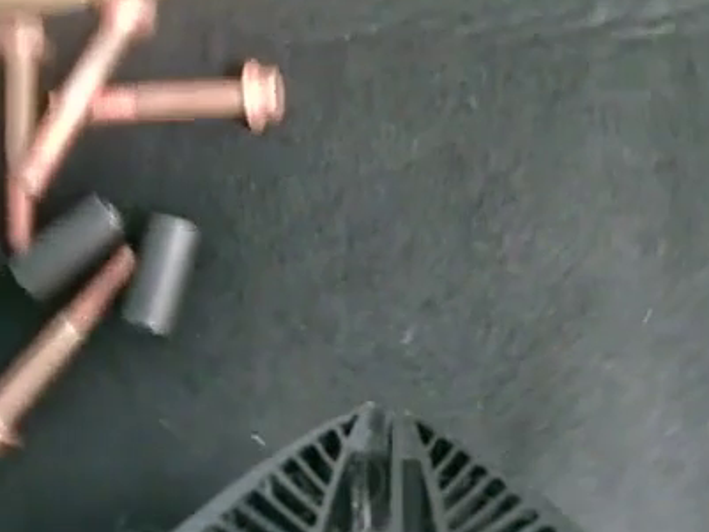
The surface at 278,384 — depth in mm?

Roughly 260 mm from the viewpoint.

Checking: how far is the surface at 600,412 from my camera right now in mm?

251 mm or so.

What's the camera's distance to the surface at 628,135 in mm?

It's roughly 266 mm from the lens.

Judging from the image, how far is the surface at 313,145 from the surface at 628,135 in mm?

The distance is about 106 mm.

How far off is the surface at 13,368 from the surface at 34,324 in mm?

They're about 15 mm apart.

